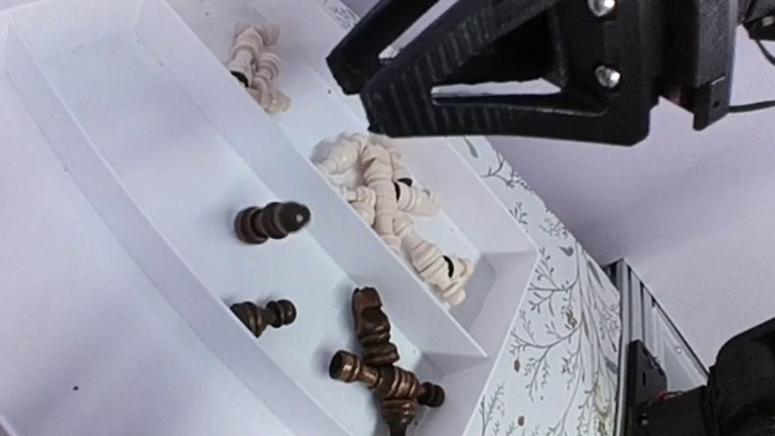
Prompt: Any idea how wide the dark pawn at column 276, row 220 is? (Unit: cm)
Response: About 1.4 cm

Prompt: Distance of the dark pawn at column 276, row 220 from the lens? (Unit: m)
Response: About 0.176 m

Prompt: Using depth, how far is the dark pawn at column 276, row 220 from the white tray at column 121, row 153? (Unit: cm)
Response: About 8.1 cm

